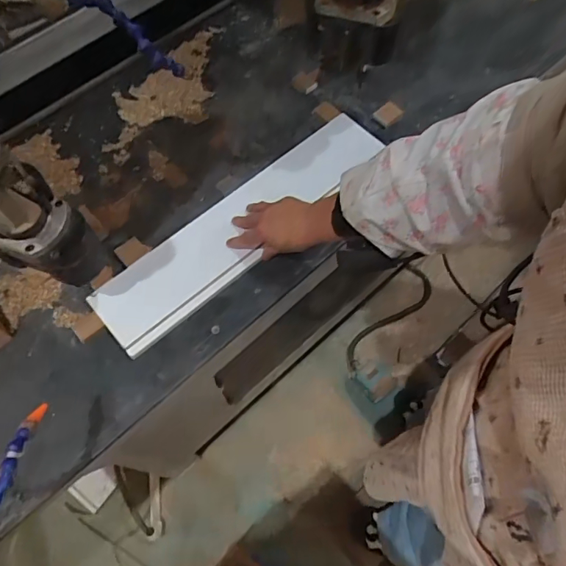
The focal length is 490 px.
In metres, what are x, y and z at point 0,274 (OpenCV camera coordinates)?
(-0.426, -0.013, 0.736)

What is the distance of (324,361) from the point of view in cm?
139.5

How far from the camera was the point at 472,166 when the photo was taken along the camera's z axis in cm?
38.4

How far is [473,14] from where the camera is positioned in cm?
97.3

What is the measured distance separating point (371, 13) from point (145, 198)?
1.431 ft

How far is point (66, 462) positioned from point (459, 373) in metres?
0.49

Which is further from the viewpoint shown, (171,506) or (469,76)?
(171,506)

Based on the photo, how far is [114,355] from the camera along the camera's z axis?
0.67 metres

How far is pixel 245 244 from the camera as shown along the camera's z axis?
724 mm

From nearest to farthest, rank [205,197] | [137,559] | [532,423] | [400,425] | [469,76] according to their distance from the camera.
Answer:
[532,423] → [205,197] → [469,76] → [137,559] → [400,425]

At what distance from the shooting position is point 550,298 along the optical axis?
0.28 metres

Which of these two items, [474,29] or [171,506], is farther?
[171,506]

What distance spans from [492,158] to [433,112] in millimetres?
537

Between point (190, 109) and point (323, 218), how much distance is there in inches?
16.16

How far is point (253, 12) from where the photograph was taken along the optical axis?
100.0 centimetres

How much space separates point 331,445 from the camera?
4.413 feet

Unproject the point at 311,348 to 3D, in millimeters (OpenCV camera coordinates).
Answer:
(80, 183, 1373)

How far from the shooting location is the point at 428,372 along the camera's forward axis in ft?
4.67

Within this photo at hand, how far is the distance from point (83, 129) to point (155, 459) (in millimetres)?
660

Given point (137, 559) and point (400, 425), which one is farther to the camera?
point (400, 425)

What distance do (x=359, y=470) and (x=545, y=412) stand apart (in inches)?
44.91

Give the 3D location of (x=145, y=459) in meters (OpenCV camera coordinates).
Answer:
(-0.276, 0.354, 0.982)

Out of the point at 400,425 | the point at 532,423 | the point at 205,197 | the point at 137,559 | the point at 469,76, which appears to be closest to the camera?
the point at 532,423
